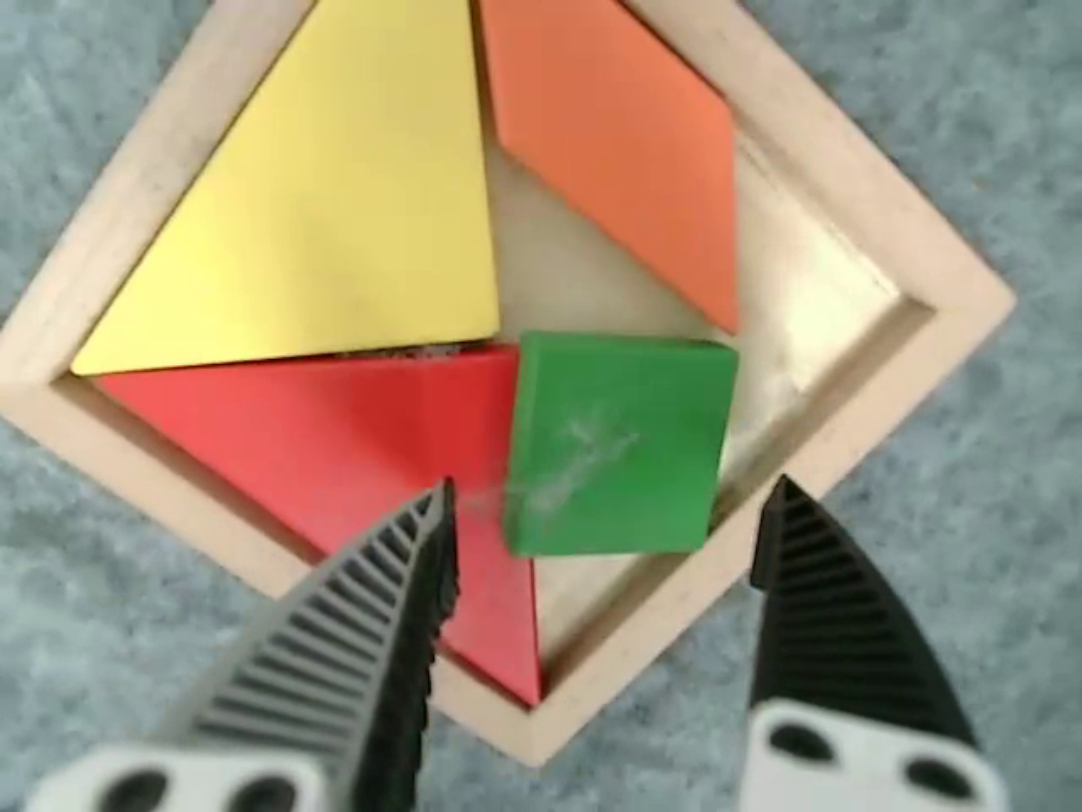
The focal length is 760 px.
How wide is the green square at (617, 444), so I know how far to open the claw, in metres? 0.035 m
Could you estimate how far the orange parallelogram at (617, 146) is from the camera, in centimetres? 11.4 cm
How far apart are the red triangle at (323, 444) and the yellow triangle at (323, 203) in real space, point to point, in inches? 1.6 in
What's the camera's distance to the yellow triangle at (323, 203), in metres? 0.117 m
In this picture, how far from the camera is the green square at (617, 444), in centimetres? 12.4 cm
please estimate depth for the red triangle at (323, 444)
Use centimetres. 13.0 cm
